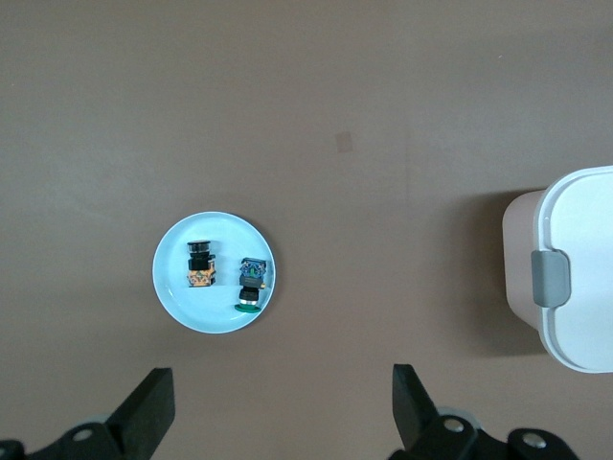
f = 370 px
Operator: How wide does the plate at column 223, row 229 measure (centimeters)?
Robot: 18.5 centimeters
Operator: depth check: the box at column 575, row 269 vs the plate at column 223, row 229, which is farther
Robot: the plate
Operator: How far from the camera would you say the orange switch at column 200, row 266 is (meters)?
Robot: 0.540 meters
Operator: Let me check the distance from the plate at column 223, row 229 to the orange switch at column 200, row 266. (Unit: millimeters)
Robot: 66 millimeters
